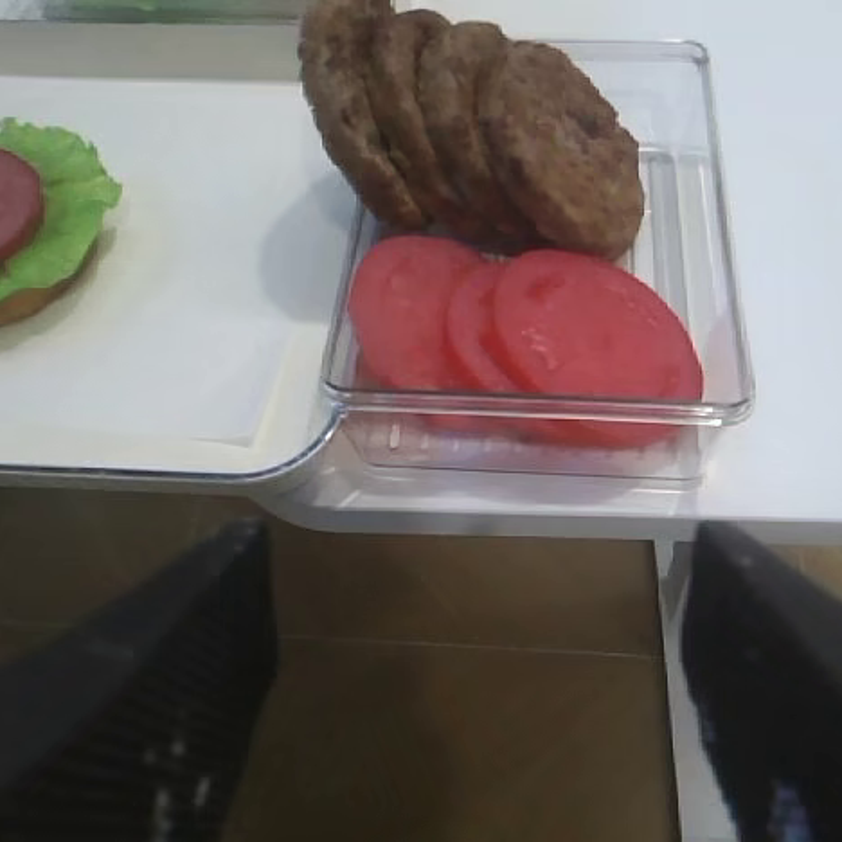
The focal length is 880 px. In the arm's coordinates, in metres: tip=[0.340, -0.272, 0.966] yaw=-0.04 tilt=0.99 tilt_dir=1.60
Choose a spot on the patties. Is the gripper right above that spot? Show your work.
Patties: at (472, 130)
Spot straight below the gripper: (532, 802)
Offset right in the image ≈ -0.014 m
Offset up in the image ≈ 0.214 m
Image right, in the arm's axes = (cos(yaw), sin(yaw)) = (cos(-0.04), sin(-0.04)) = (0.999, -0.040)
Image up, in the arm's axes = (-sin(yaw), cos(yaw)) = (0.040, 0.999)
Move = offset right × image right + offset up × image up = -0.014 × (0.999, -0.040) + 0.214 × (0.040, 0.999) = (-0.005, 0.214) m
New position = tip + move = (0.340, -0.272) + (-0.005, 0.214) = (0.335, -0.058) m
Length of the move = √((-0.005)² + 0.214²) = 0.214 m
Lined up (within 0.02 m)? 0.214 ≥ 0.02, so no
